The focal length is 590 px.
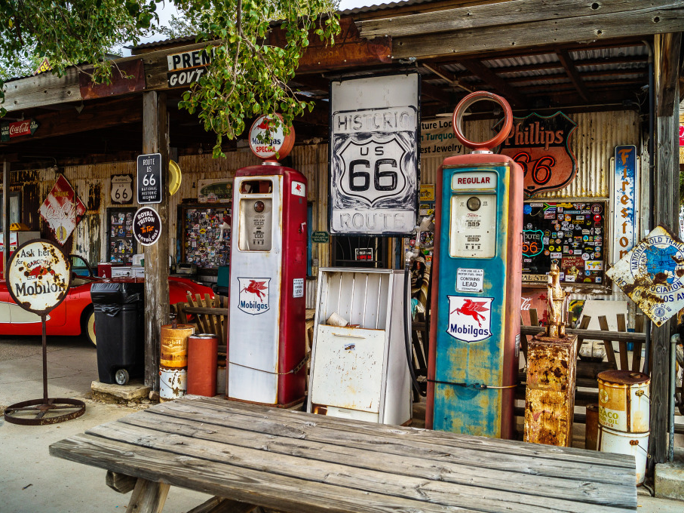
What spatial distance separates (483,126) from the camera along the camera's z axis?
8.68 metres

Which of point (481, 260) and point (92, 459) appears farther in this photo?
point (481, 260)

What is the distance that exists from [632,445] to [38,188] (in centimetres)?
1360

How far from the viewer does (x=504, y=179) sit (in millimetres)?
4230

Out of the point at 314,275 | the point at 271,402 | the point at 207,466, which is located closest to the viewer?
the point at 207,466

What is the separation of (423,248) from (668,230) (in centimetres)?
178

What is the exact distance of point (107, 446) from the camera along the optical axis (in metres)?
2.70

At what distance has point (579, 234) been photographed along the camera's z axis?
821 centimetres

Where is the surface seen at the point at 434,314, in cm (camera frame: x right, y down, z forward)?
(70, 44, 446)

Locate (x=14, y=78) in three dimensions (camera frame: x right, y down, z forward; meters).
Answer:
(-4.12, -2.23, 7.43)

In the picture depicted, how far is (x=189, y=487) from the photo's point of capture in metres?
2.42

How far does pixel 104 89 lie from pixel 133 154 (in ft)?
19.4

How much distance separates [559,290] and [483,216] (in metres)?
0.76

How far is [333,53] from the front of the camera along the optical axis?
524 centimetres

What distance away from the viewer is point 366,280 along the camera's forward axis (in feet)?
17.0

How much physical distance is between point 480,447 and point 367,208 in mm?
3135

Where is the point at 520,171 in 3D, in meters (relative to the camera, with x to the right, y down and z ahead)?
(1.30, -0.62, 4.32)

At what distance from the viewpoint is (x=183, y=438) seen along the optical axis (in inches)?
110

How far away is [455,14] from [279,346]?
3.21 meters

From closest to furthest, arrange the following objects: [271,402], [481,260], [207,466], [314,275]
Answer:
[207,466], [481,260], [271,402], [314,275]

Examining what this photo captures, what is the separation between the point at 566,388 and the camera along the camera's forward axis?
3.97 metres

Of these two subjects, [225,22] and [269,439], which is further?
[225,22]

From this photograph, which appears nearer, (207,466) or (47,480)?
(207,466)
